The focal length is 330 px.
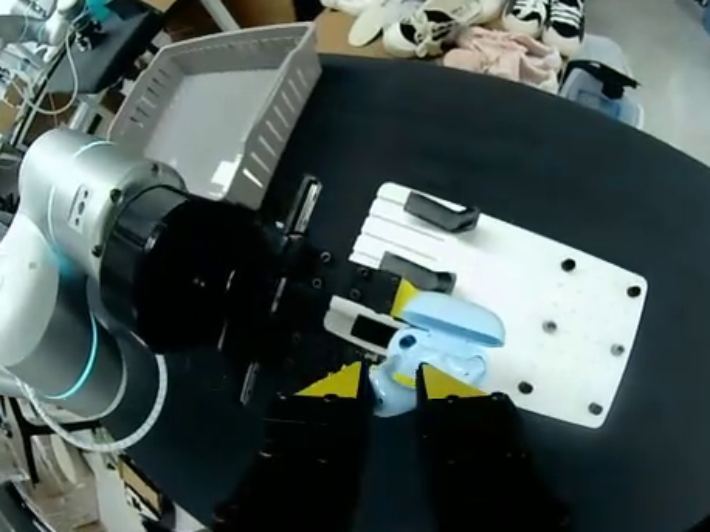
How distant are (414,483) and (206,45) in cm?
64.8

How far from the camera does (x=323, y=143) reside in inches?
14.45

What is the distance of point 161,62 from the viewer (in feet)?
1.408

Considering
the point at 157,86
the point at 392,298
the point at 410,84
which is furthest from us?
the point at 157,86

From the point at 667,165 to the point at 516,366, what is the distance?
12.21 inches

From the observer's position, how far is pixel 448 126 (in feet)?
1.076

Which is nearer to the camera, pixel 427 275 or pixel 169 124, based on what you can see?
pixel 427 275

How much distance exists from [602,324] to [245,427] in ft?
1.287

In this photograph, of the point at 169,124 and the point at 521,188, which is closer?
the point at 521,188

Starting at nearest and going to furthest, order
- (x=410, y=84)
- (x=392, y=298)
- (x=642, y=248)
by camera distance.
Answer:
(x=392, y=298) < (x=642, y=248) < (x=410, y=84)

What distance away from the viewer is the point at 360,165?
1.141 feet

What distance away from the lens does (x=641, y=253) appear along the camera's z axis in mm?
245

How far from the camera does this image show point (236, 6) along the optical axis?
1093mm

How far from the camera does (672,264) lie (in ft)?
0.754

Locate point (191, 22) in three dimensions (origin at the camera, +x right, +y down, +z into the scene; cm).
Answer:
(-93.5, -126.4, 123.3)

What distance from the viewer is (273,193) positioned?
0.373 meters

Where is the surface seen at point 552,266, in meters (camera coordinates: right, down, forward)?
(0.184, 0.003, 0.266)

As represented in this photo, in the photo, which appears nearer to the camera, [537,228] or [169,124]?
[537,228]

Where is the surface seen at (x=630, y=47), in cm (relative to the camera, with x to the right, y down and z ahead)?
(140.2, -112.9, 94.5)

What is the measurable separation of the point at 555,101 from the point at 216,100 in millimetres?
492

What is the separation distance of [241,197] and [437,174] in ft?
0.688

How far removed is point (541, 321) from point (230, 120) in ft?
1.550

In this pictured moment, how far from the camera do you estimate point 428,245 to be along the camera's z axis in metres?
0.304
